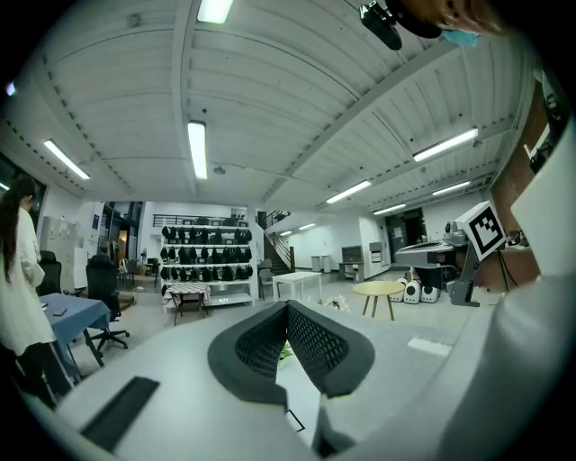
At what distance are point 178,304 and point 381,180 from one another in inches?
206.13

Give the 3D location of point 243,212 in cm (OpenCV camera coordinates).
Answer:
(-272.4, -133.2, 838.2)

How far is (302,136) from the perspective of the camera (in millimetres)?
1868

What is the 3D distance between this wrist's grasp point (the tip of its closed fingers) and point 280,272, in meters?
6.000

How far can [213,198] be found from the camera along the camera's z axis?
342.5 centimetres

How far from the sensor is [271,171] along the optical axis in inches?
104.78

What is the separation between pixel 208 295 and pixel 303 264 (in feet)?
16.175

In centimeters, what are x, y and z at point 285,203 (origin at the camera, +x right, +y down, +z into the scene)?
(-2.0, -100.5, 449.8)

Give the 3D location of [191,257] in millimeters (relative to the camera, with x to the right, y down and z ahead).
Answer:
(-2026, 515, 2543)

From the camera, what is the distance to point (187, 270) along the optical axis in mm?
2475

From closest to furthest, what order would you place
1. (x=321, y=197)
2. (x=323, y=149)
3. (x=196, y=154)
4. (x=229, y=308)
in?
(x=196, y=154), (x=323, y=149), (x=229, y=308), (x=321, y=197)

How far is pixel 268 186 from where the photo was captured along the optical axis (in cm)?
346.0

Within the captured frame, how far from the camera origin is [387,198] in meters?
4.367

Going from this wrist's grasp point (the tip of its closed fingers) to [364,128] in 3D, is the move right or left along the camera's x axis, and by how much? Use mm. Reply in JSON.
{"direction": "right", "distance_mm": 1183}

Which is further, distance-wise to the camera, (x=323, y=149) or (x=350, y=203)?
(x=350, y=203)

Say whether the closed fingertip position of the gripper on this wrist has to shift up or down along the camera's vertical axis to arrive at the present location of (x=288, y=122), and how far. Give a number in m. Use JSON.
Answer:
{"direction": "up", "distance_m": 1.602}

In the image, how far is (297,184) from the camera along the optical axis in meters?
3.405

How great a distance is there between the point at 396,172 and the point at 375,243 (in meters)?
2.565

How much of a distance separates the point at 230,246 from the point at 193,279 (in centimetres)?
111.8

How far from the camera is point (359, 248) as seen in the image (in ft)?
15.242

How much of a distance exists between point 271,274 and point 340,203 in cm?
352.4

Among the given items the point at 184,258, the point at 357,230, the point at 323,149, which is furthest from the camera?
the point at 357,230

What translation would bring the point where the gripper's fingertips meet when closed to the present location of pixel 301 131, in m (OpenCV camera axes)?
(0.214, -1.581, 1.664)

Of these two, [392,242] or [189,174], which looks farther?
[392,242]

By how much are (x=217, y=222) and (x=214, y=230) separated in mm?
217

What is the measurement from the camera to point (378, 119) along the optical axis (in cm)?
139.8
